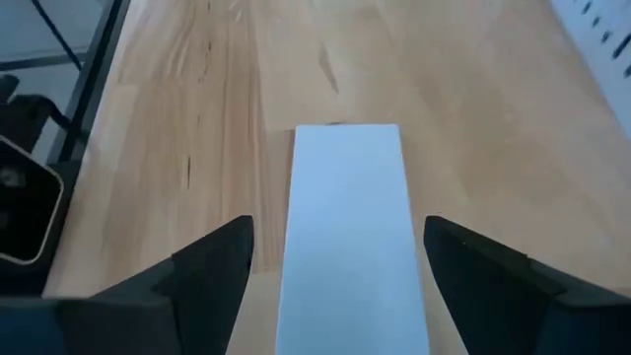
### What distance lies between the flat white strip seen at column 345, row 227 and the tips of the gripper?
2.0 centimeters

